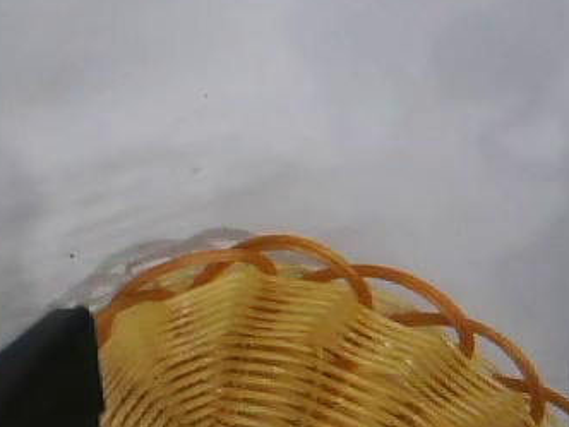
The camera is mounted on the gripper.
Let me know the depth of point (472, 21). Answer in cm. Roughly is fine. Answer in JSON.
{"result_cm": 29}
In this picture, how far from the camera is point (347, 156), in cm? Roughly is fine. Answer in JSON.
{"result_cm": 28}
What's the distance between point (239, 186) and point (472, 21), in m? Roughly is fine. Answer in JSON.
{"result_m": 0.10}
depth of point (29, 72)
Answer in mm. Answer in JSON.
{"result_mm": 257}
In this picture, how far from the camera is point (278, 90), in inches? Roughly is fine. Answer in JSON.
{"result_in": 11}
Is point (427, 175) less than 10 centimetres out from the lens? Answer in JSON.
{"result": false}
